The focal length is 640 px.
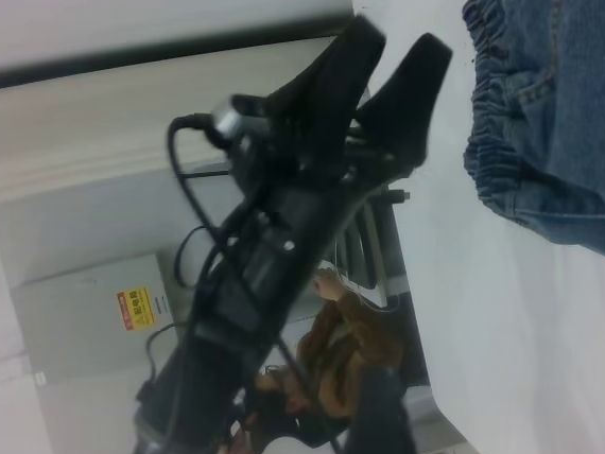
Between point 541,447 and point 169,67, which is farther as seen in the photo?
point 169,67

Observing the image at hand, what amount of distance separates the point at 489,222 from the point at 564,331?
129mm

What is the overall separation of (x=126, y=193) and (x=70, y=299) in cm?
63.0

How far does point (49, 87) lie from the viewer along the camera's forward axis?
83.6 centimetres

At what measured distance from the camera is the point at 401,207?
86.4 centimetres

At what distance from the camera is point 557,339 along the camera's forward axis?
0.512m

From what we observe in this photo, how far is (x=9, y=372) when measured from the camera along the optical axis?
11.071 ft

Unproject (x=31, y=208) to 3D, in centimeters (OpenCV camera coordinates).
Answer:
(-138.5, -9.5, 329.8)

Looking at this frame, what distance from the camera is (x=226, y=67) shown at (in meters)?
0.864

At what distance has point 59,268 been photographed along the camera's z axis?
3344 mm

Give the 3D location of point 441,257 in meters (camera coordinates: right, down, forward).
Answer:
(0.160, 0.035, 0.751)

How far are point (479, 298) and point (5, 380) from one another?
10.838ft

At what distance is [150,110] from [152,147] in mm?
54

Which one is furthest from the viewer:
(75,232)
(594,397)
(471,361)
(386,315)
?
(75,232)

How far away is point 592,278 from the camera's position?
437mm

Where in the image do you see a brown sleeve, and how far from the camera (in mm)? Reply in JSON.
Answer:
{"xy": [375, 338], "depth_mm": 2151}

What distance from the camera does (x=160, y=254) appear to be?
3397 millimetres

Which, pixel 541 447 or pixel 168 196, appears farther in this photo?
pixel 168 196
